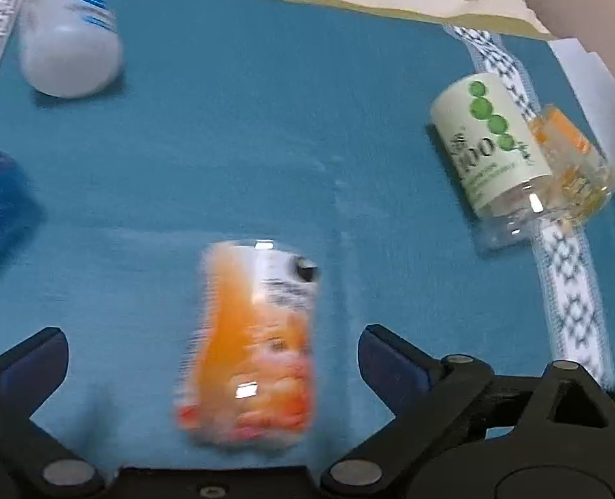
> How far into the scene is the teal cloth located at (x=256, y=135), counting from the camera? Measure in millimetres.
304
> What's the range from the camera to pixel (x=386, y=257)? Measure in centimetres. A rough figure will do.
30
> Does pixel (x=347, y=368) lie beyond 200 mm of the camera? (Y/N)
Y
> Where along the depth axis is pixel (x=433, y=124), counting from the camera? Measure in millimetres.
359
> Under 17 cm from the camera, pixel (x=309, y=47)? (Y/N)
N
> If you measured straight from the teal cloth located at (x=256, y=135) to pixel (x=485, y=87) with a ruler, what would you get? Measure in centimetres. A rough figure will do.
16
